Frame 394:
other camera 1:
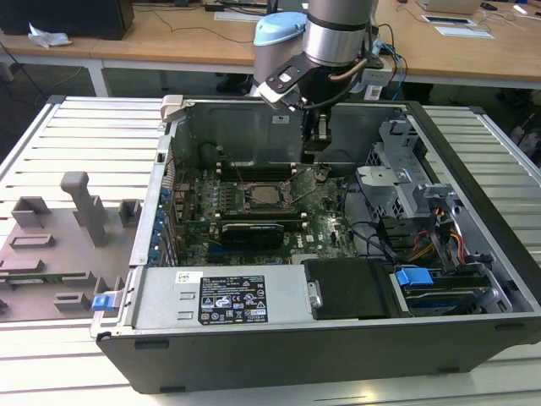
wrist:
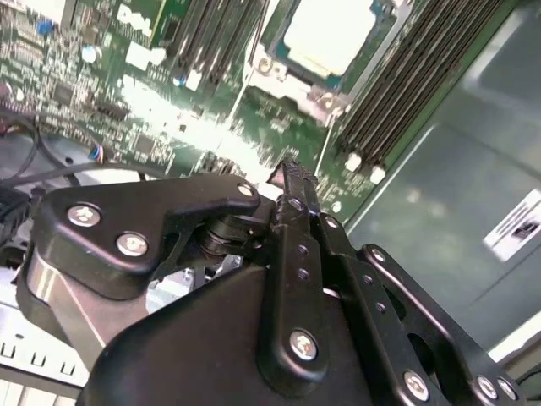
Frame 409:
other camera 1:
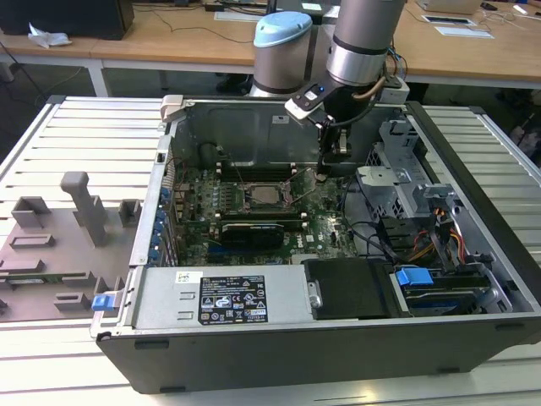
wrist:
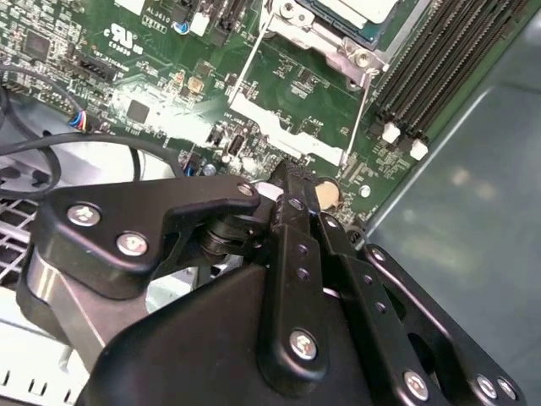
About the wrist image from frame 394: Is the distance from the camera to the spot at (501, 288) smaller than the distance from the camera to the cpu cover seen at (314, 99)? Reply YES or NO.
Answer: YES.
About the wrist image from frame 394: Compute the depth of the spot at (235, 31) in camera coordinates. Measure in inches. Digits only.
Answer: 7.8
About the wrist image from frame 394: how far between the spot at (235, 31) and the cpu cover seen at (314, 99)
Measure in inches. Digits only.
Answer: 2.5
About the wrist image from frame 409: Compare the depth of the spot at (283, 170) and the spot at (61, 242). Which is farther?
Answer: spot at (283, 170)
